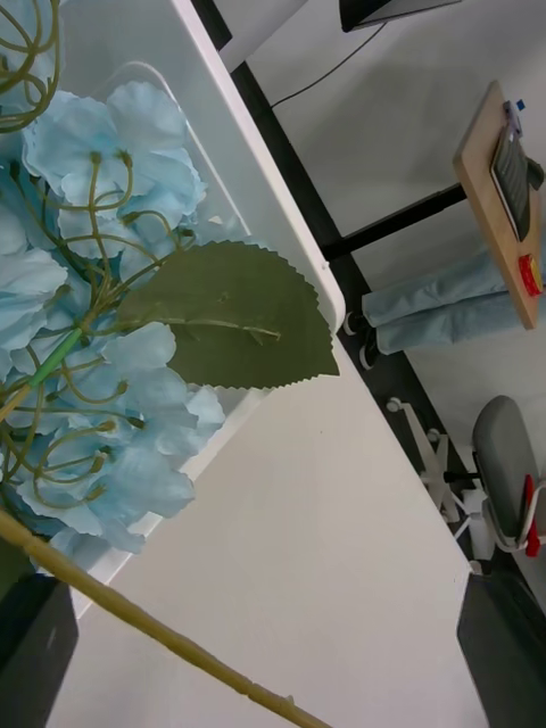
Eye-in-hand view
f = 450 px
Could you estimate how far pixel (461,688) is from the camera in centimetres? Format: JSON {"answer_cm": 51.0}
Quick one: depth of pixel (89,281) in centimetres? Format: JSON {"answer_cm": 20.0}
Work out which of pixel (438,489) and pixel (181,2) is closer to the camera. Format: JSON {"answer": "pixel (181,2)"}
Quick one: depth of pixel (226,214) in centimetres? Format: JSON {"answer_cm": 25.3}
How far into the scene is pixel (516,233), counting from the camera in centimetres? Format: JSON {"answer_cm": 96.8}
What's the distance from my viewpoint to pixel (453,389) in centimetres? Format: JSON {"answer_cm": 224.6}
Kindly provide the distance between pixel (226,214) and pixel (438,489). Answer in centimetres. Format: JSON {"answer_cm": 193.8}
